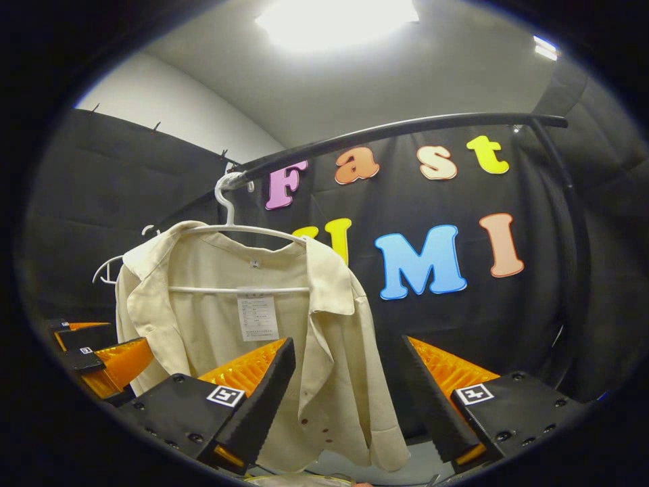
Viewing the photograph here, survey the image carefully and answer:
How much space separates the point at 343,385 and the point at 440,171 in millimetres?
995

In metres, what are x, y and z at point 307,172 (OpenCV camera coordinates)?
(-0.101, -0.444, 1.135)

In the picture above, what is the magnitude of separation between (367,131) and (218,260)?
0.276 m

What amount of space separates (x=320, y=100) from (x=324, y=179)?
1.669 metres

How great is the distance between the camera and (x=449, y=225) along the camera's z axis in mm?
772

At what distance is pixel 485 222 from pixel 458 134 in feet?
1.918

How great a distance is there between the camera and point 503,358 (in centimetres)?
52.8

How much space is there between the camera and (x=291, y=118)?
222.3 cm

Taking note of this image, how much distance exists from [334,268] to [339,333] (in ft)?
0.350

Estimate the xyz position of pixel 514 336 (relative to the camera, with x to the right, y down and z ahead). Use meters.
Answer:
(0.745, 0.424, 0.534)

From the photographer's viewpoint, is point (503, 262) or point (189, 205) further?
point (503, 262)

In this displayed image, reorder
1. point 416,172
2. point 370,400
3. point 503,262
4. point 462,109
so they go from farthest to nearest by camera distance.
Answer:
point 462,109 > point 416,172 > point 503,262 > point 370,400

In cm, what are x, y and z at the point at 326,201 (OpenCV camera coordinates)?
(0.9, -22.9, 103.7)

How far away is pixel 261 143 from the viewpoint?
94.62 inches

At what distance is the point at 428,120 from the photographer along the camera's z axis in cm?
17.8

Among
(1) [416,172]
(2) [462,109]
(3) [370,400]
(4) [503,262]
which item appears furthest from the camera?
(2) [462,109]

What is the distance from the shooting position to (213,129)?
177.6cm

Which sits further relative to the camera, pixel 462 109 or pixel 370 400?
pixel 462 109

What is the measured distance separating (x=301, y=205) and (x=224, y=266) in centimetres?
83.8

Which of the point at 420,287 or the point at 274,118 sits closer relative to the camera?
the point at 420,287

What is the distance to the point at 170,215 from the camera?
40.3cm

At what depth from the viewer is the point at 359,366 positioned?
0.923ft

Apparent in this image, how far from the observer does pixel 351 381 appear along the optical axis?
0.278 meters
